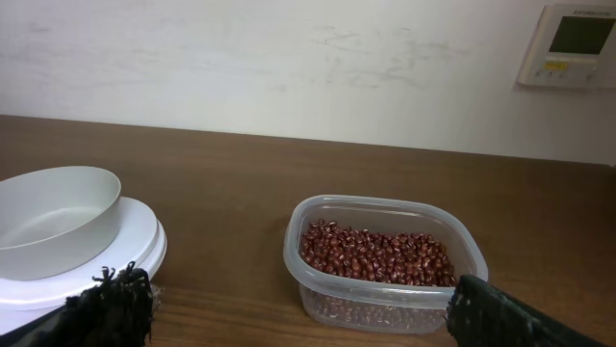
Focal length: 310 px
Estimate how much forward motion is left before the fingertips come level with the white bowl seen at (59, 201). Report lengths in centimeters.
20.0
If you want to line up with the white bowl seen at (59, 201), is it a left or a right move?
left
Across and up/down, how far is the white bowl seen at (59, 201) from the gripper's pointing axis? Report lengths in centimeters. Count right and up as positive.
(-25.1, -8.6)
